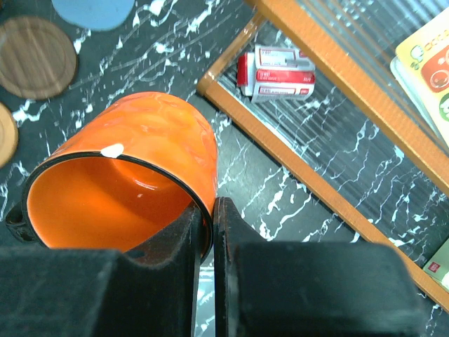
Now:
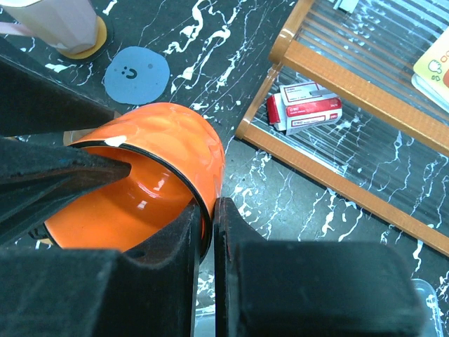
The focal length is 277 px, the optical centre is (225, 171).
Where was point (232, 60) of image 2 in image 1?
[210, 4]
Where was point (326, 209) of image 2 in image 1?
[276, 187]
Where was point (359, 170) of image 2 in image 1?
[317, 154]
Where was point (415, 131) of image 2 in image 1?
[380, 120]
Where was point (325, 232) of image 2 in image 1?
[270, 209]
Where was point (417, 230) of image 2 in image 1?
[357, 223]
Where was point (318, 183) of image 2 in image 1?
[274, 159]
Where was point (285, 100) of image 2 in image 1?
[257, 63]
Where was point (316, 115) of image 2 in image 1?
[286, 86]
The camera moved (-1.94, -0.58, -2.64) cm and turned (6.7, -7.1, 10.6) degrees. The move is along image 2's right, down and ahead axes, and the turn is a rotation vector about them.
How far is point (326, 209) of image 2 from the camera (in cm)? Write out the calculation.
In image 1: (276, 187)
Lens distortion: small
With the camera's turn undone = (276, 187) rotated by (-6.7, 7.1, -10.6) degrees = (318, 207)
Disparity in x = 318 - 326 = -8 px, too small to triangulate
Depth by eye ≈ 36.8 cm
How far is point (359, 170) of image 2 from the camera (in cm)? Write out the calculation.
In image 1: (317, 154)
Lens distortion: small
With the camera's turn undone = (317, 154) rotated by (-6.7, 7.1, -10.6) degrees = (354, 166)
Disparity in x = 354 - 359 = -5 px, too small to triangulate
Depth by eye ≈ 37.3 cm
